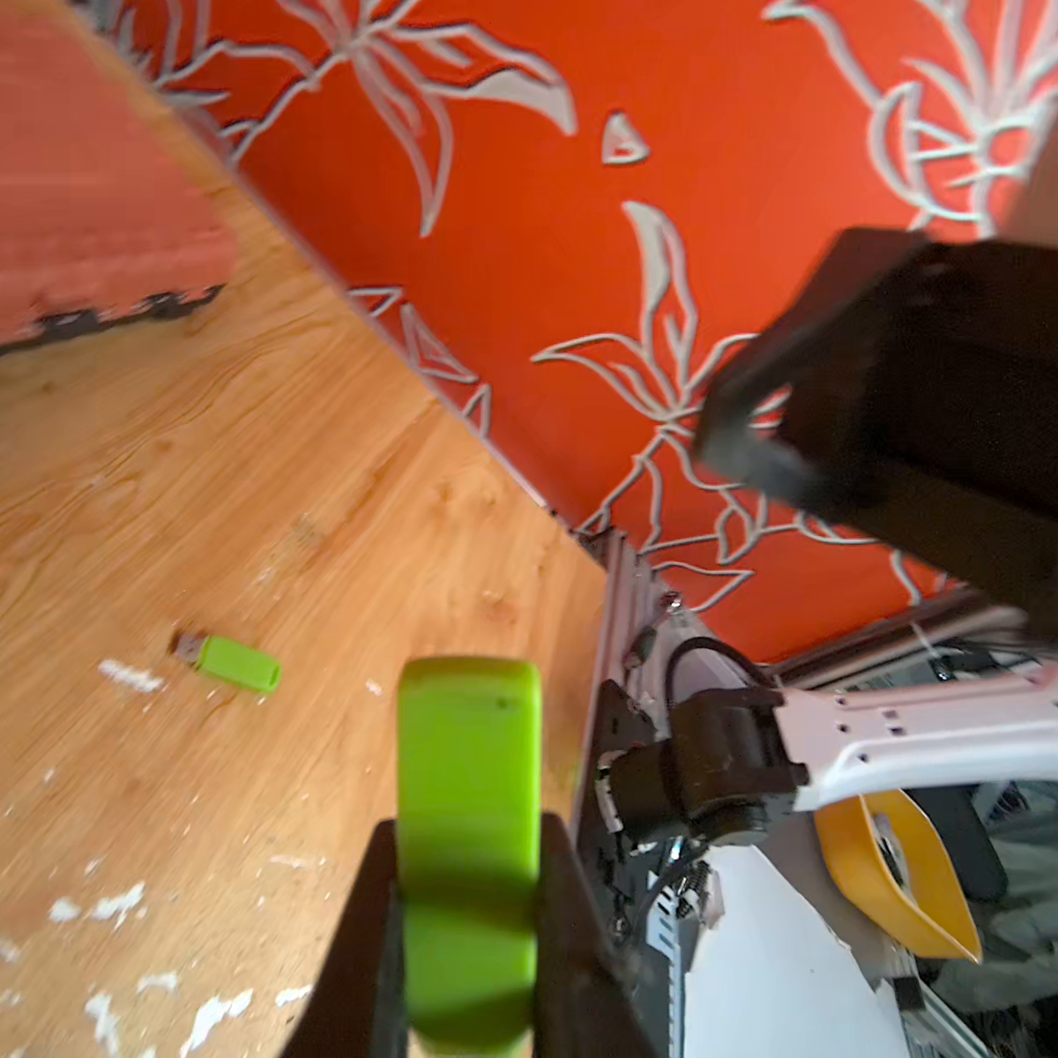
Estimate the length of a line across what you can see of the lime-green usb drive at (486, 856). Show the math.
True span: about 1.9 cm
Edges: (396, 856), (538, 857)
Apparent span = sqrt((538 - 396)^2 + (857 - 856)^2) = 142 px
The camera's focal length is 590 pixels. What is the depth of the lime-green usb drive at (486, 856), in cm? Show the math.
Depth = focal length * true span / apparent span = 590 * 1.9 / 142 = 7.9 cm
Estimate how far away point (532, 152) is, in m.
0.542
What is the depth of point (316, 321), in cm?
52.2
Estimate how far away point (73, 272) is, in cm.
31.1
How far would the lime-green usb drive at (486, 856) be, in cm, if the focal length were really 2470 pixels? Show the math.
Depth = focal length * true span / apparent span = 2470 * 1.9 / 142 = 33.0 cm
